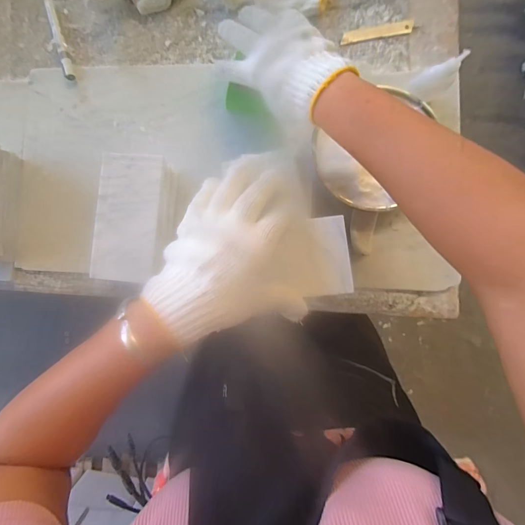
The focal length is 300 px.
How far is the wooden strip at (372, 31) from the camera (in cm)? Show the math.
Edge pixels: (341, 39), (414, 25)
True size ~ 10.2 cm
Apparent size = sqrt((414 - 341)**2 + (39 - 25)**2) = 74 px
Distance = focal length * true size / apparent size = 300 * 10.2 / 74 = 41.4 cm
